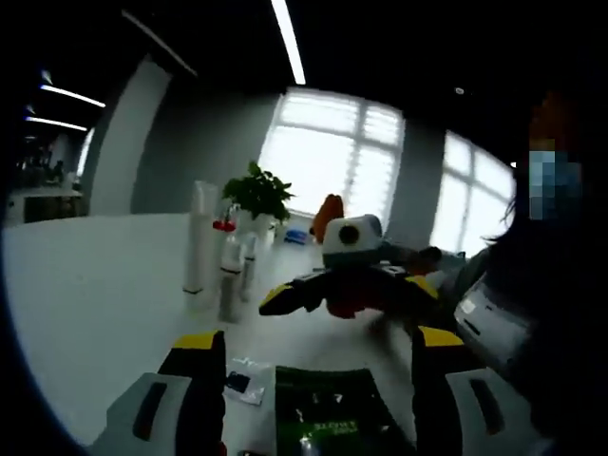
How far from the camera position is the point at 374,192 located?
2.375 metres

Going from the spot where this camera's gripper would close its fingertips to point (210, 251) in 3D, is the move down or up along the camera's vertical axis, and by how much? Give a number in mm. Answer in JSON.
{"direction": "up", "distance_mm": 33}

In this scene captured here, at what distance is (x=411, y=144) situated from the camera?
2247 millimetres

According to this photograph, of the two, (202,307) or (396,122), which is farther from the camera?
(396,122)

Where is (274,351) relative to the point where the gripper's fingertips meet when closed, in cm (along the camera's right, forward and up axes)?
(-4.8, 10.0, -9.0)

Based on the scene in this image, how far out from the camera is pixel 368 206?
2397mm

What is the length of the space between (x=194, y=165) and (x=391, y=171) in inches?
105.00

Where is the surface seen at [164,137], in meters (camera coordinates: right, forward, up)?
(-2.161, 2.040, 1.480)

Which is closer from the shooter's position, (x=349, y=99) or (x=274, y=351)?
(x=274, y=351)

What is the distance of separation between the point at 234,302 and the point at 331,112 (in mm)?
2715

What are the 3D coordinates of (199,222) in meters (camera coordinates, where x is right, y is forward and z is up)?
(-0.151, 0.236, 0.022)

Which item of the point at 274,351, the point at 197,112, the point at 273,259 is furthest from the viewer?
the point at 197,112

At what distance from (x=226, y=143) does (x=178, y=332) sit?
271.1 cm

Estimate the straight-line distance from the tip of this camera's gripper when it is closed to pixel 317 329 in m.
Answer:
0.203

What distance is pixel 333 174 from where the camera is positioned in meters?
2.380

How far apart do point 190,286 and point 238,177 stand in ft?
7.849

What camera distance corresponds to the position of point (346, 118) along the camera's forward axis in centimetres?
228.9

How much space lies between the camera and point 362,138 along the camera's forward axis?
7.586 feet

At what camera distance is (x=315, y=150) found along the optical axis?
2.359 metres

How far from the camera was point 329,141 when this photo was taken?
2338 mm

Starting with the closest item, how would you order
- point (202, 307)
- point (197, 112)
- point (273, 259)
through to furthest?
point (202, 307) < point (273, 259) < point (197, 112)

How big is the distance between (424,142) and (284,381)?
9.666 ft

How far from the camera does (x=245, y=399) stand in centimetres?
13.6

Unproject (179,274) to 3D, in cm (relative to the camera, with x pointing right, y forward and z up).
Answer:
(-27.8, 34.4, -7.1)

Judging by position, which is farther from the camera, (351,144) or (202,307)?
(351,144)

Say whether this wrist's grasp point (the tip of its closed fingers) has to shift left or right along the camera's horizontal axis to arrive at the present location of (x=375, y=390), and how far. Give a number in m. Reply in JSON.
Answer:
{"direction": "right", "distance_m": 0.072}

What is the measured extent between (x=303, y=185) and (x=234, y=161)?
96.4cm
